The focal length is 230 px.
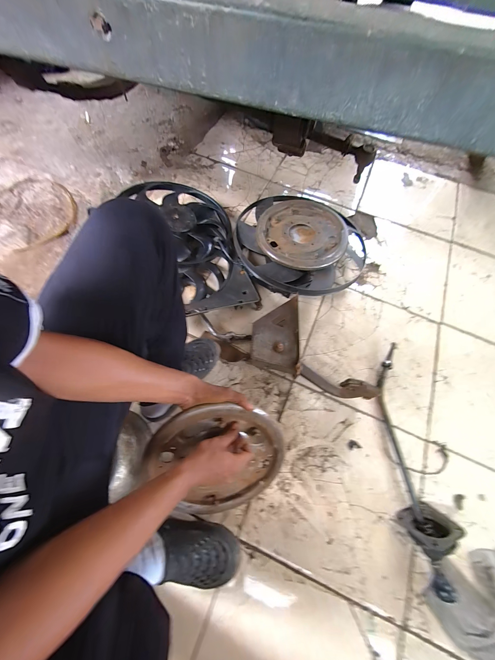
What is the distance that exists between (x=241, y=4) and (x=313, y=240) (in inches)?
20.58

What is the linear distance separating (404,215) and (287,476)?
3.333 ft

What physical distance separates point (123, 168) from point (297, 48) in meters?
0.871

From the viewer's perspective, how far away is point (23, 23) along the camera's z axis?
0.362m

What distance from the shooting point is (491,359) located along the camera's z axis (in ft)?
2.321

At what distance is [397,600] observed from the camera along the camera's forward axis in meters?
0.510

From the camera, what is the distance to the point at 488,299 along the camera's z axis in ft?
2.539

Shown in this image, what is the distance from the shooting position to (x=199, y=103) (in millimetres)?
1003

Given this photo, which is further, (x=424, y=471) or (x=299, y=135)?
(x=424, y=471)

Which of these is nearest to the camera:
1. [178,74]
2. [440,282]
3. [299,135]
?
[178,74]

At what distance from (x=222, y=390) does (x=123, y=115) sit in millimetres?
1324

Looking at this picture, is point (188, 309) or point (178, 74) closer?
point (178, 74)

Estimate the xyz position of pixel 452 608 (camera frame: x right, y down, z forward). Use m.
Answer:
(0.440, 0.599, 0.502)

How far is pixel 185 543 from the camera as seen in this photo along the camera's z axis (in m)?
0.476

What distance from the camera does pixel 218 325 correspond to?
0.757 metres

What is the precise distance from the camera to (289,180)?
99.6cm

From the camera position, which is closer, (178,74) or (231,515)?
(178,74)

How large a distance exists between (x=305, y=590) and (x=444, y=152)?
5.165 feet

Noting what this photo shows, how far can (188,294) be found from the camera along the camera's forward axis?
30.59 inches

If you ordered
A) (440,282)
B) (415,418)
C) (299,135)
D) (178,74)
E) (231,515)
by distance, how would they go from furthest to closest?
(440,282) → (415,418) → (231,515) → (299,135) → (178,74)

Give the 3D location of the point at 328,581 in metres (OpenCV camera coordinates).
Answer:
(0.179, 0.558, 0.517)

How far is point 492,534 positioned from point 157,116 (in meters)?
1.834

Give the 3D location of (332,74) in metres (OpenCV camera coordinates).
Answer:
(0.114, -0.340, 0.311)
